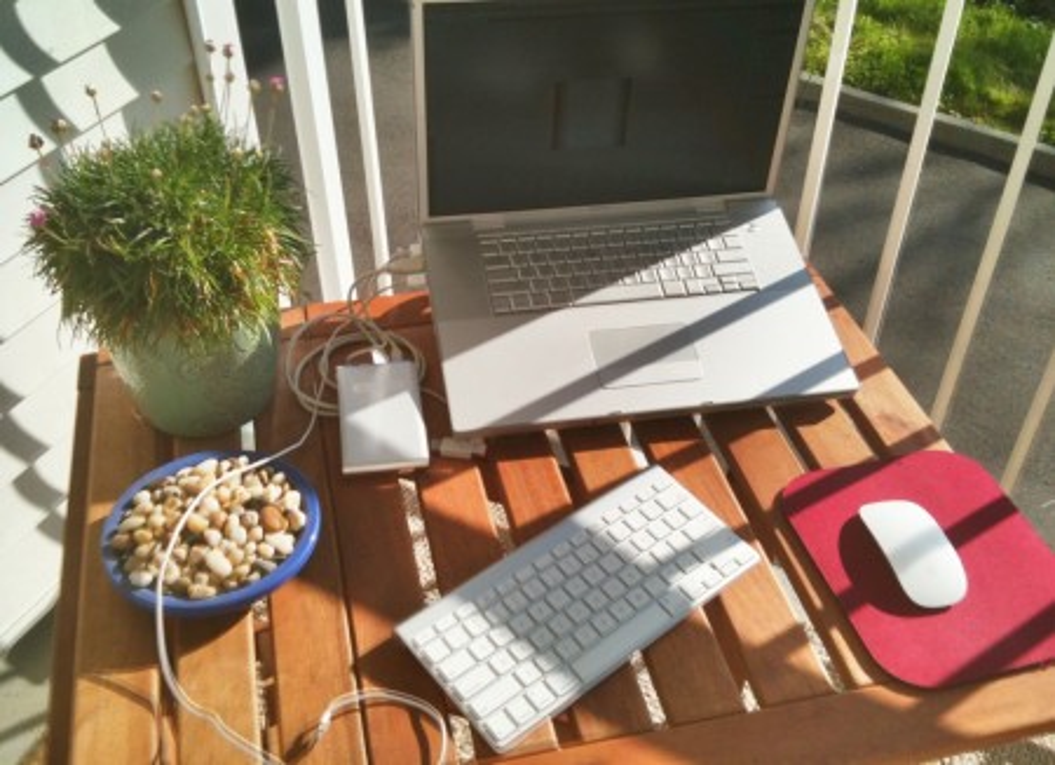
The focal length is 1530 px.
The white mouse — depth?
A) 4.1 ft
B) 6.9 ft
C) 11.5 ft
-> A)
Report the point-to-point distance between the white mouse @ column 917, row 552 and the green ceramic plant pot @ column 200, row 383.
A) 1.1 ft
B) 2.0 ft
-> B)
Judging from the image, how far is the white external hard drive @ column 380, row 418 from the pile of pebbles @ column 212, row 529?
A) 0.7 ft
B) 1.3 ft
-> A)
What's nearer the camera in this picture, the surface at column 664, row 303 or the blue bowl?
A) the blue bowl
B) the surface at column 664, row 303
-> A)
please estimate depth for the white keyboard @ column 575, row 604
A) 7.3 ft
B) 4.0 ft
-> B)
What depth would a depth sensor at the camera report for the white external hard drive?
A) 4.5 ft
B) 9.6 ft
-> A)
